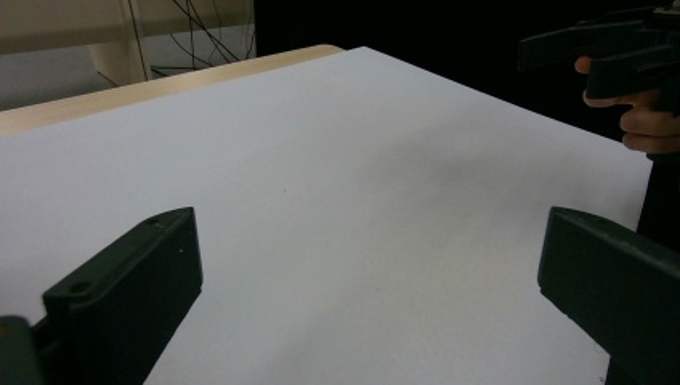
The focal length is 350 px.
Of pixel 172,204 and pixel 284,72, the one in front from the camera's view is pixel 172,204.
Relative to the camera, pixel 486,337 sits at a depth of 23.6 cm.
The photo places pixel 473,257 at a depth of 29.3 cm.
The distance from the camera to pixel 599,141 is 50.2 cm.
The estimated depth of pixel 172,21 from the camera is 154.6 cm.
